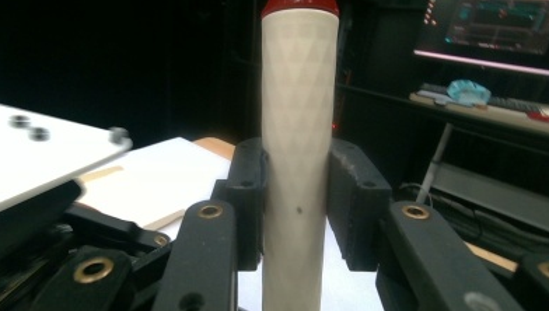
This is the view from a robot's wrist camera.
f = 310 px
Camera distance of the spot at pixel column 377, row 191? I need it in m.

0.08m.

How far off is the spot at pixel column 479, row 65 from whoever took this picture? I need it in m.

1.41m.

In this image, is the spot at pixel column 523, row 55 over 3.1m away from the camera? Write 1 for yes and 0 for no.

0

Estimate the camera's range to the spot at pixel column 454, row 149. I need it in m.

1.54m.

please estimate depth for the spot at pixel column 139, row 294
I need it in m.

0.06m.

